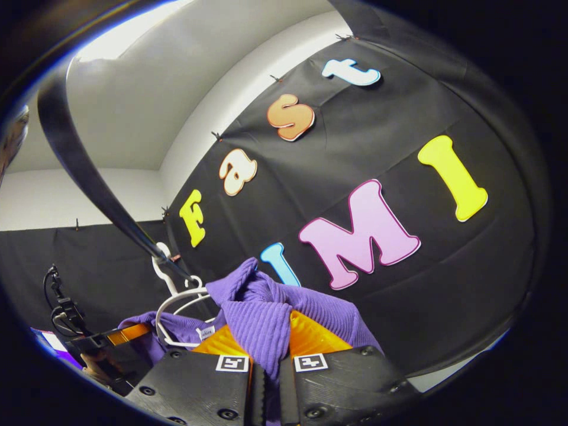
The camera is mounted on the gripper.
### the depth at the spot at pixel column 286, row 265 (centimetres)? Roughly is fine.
67 cm.

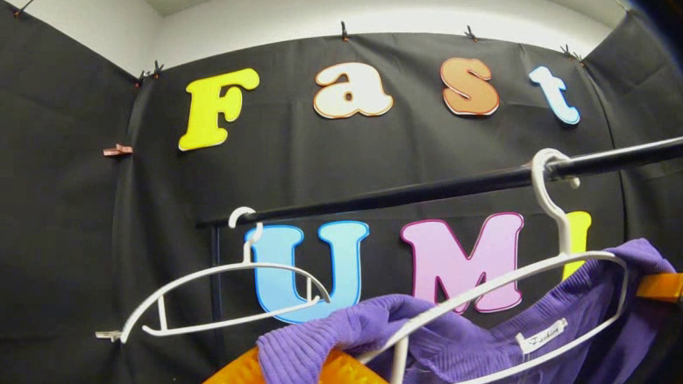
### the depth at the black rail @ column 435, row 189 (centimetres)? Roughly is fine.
24 cm.

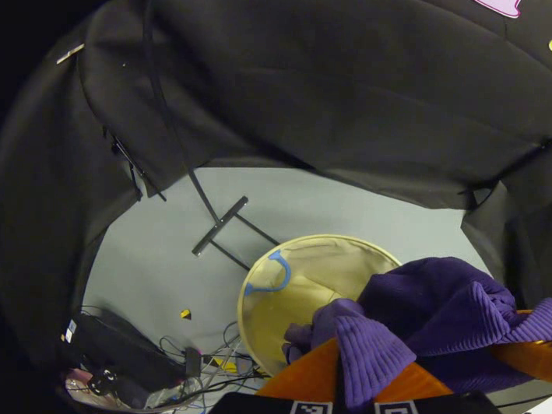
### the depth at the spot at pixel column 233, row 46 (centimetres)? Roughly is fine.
51 cm.

